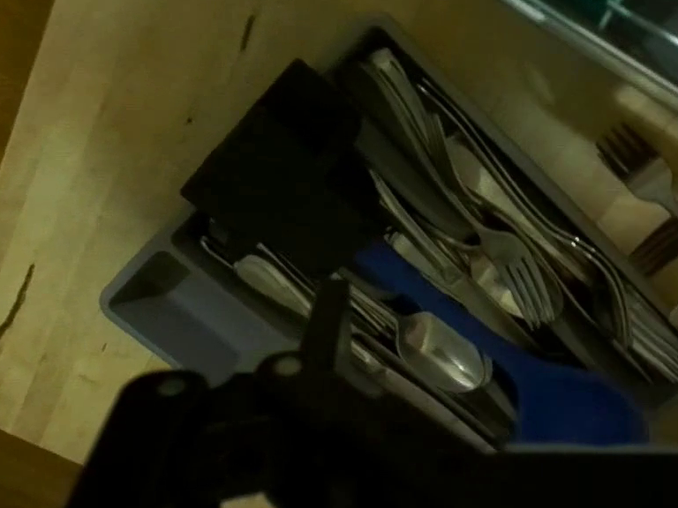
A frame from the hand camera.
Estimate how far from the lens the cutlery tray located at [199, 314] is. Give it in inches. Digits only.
18.3
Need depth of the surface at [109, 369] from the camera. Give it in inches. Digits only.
20.0
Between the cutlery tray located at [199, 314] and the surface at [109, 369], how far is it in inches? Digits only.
3.8
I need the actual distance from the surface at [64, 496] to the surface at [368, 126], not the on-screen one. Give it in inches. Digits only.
77.6
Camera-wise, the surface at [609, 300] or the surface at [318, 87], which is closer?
surface at [318, 87]
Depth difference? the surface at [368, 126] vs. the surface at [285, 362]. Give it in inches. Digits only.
10.0
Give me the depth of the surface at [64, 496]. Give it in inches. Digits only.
78.4
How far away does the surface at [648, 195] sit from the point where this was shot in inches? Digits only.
14.9
